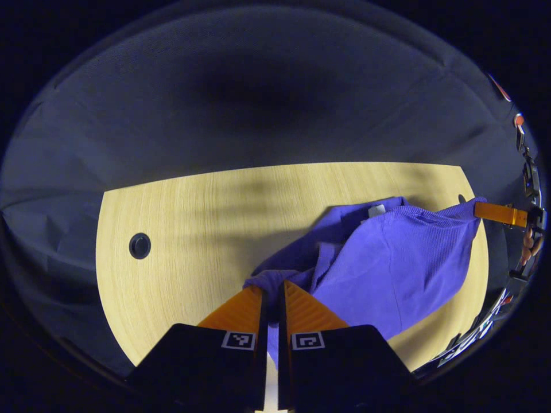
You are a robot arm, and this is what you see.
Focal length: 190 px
### Which has the larger depth value, point (412, 299) or point (135, 252)?
Point (135, 252)

### I want to know how far the purple garment at (392, 269) is from the camera. Give it in m.
0.249 m

### depth from camera for the pale wood-grain tabletop at (179, 223)
Give it in m.
0.293 m

### Does point (146, 189) appear deeper in the image than point (200, 267)?
Yes

### For this image, determine the depth of point (231, 148). Give it in m.
0.267 m

### Quick sanity check: point (131, 199) more than 0.2 m out from the camera?
Yes

### What distance separates point (386, 97) from the camera? Give it in m.
0.158 m

